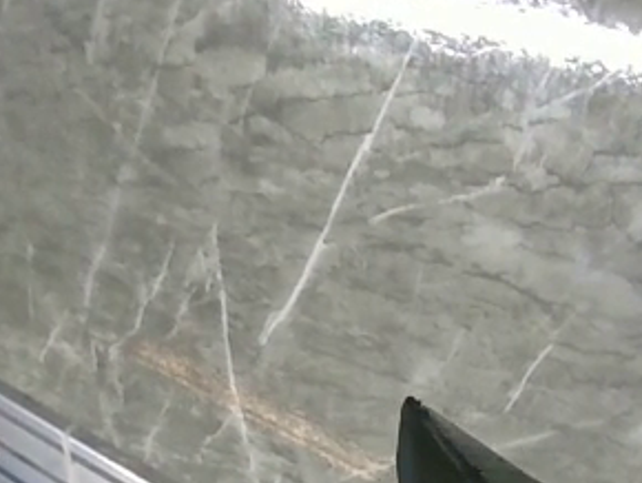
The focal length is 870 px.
In this image, the depth of the surface at x=547, y=85 is roughly 223 millimetres.
The surface at x=16, y=399 has a depth from the camera of 452 millimetres.
The 3D distance between the surface at x=547, y=85 and the surface at x=313, y=65 comes to 68 millimetres.
The surface at x=474, y=258 and the surface at x=381, y=415 are 76 millimetres apart.
Taking depth into account, the surface at x=16, y=399 and the surface at x=45, y=78 are 204 millimetres apart.
Relative to the camera, the surface at x=45, y=78 sits at a depth of 324 millimetres.
From the lens, the surface at x=156, y=129 is about 304 millimetres away.
